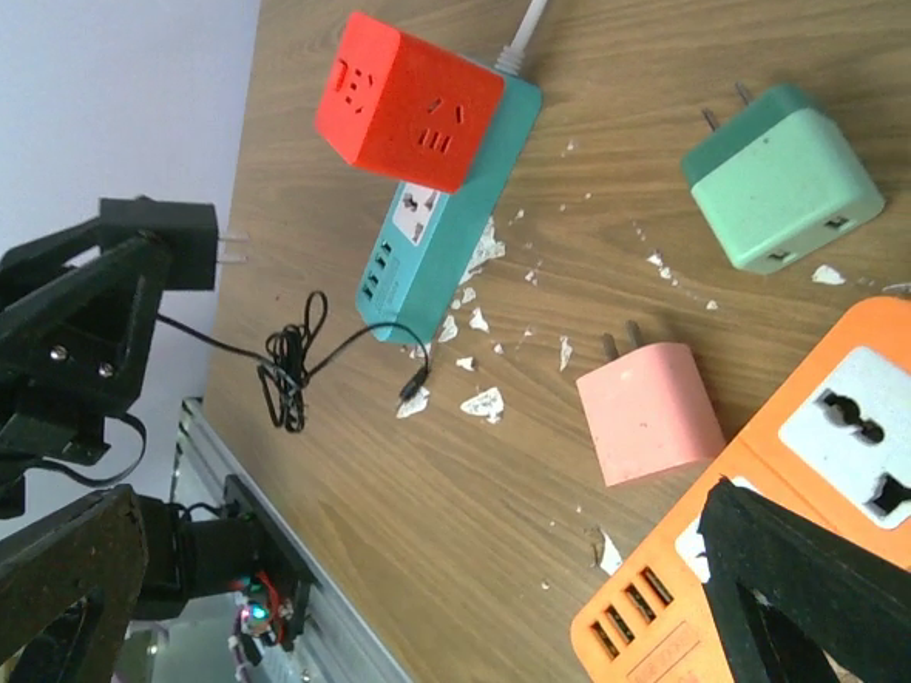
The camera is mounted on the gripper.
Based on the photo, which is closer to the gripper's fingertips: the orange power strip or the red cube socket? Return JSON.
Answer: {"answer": "orange power strip"}
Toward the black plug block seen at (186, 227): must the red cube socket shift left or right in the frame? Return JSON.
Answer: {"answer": "left"}
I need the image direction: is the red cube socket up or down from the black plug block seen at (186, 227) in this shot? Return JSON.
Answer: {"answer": "up"}
